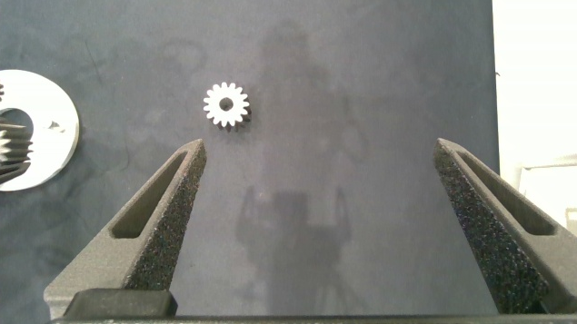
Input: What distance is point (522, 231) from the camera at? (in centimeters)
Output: 7.7 cm
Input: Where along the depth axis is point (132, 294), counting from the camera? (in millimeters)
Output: 63 mm
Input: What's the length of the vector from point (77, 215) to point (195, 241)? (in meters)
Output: 0.138 m
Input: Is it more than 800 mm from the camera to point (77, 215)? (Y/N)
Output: N
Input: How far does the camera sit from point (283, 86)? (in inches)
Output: 14.3 in
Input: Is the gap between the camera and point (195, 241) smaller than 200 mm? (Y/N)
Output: N
